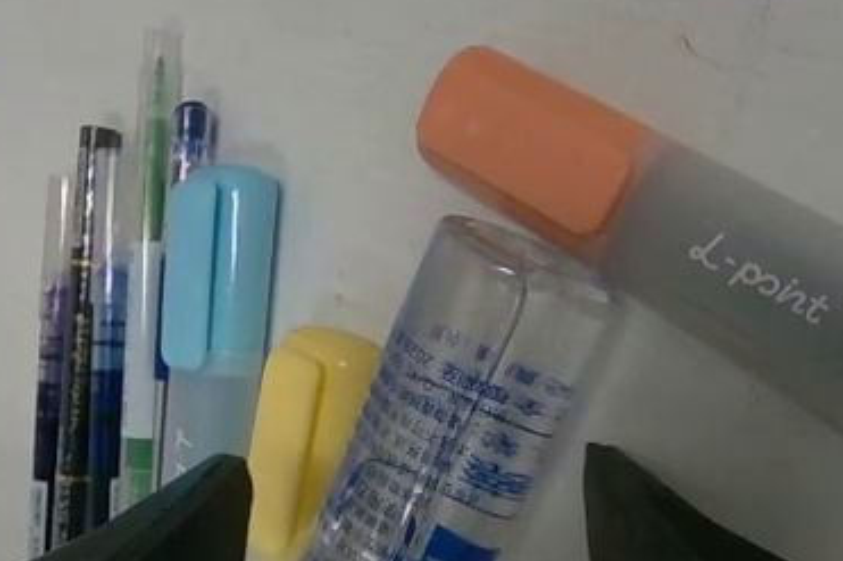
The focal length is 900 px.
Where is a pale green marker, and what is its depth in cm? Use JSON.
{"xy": [162, 42], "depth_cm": 22.3}
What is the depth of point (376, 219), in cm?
18.1
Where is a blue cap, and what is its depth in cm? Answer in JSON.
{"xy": [223, 205], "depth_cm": 19.0}
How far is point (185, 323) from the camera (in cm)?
19.4
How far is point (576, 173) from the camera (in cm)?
13.7
